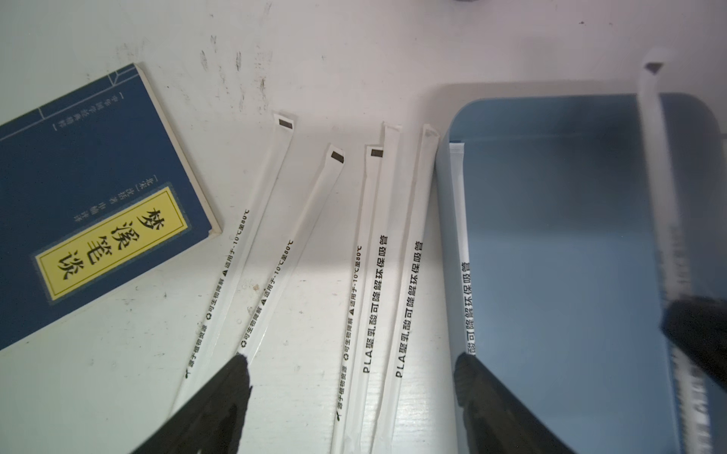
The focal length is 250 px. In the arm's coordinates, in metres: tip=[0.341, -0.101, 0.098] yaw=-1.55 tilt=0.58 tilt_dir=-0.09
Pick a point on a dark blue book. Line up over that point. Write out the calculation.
Dark blue book: pixel (90, 197)
Spot straight below the gripper: (350, 313)
Offset right in the picture ≈ -0.174 m
Offset up in the picture ≈ 0.075 m
Picture right, in the arm's axes = (cos(yaw), sin(yaw)) = (cos(-1.55), sin(-1.55)) = (0.021, -1.000)
Picture up, in the arm's axes = (-sin(yaw), cos(yaw)) = (1.000, 0.021)
Move = offset right × picture right + offset up × picture up = -0.174 × (0.021, -1.000) + 0.075 × (1.000, 0.021) = (0.071, 0.176) m
New position = tip + move = (0.341, -0.101) + (0.071, 0.176) = (0.412, 0.075) m
Distance to move = √(0.071² + 0.176²) = 0.190 m
Lined up to begin with (within 0.02 m)? 0.190 ≥ 0.02, so no
